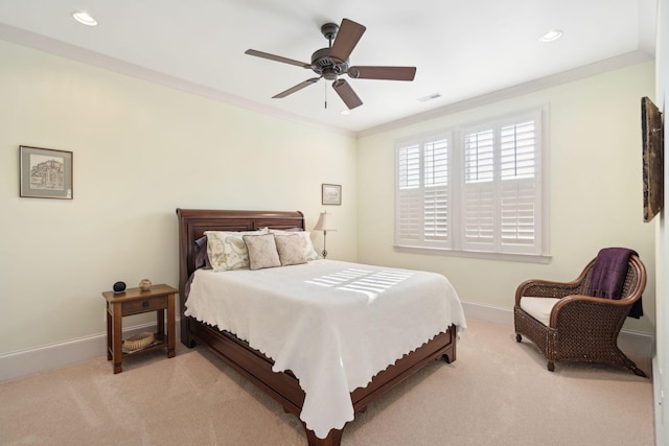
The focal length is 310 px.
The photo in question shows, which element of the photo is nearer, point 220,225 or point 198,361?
point 198,361

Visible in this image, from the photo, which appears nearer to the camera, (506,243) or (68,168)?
(68,168)

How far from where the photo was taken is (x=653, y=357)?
2637mm

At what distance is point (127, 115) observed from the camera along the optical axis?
3145mm

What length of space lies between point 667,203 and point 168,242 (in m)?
3.91

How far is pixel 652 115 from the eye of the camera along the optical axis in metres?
1.77

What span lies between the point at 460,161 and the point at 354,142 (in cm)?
203

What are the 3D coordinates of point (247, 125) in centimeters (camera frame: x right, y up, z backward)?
(-116, 129, -408)

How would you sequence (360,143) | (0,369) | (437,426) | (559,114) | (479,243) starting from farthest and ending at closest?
(360,143), (479,243), (559,114), (0,369), (437,426)

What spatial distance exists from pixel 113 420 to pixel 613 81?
16.9ft

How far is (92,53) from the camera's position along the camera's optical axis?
290cm

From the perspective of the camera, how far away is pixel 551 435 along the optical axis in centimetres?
187

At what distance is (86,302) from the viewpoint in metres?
2.93

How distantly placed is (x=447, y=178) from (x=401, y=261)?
146cm

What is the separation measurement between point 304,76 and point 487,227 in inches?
113

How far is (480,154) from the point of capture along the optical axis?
3977 millimetres

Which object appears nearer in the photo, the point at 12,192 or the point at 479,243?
the point at 12,192

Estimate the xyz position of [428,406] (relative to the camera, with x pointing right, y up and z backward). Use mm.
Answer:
(661, -1299, -2176)

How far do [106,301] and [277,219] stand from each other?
6.75 ft

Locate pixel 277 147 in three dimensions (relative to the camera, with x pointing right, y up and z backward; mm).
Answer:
(-818, 1080, -4422)

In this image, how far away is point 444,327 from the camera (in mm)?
2686

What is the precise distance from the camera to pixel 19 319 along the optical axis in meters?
2.61

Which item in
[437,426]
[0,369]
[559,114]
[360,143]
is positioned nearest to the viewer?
[437,426]
